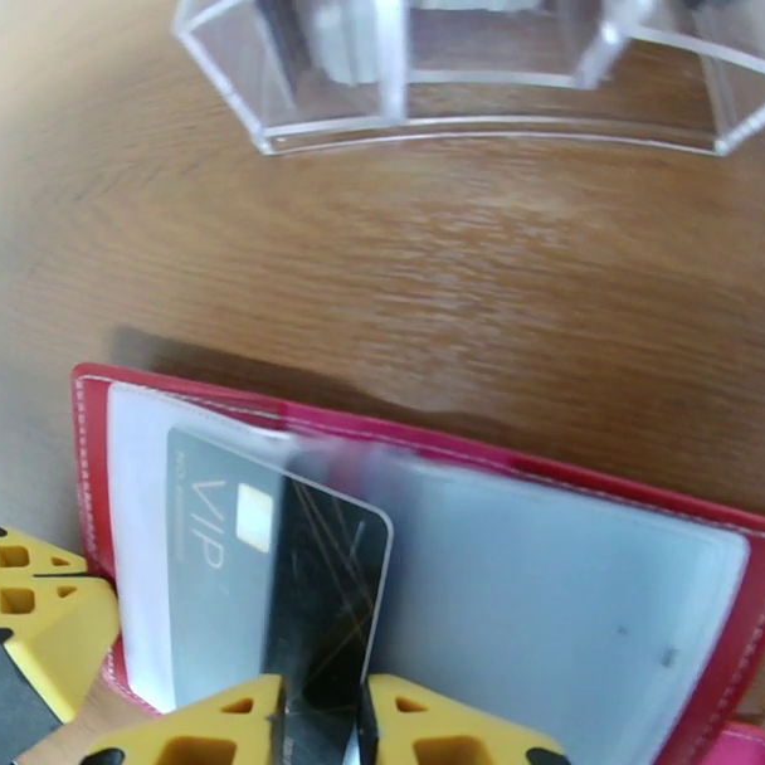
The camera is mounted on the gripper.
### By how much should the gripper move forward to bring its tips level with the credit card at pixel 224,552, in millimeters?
Approximately 21 millimeters.

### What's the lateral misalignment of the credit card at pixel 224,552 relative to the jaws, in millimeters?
27 millimeters to the left.

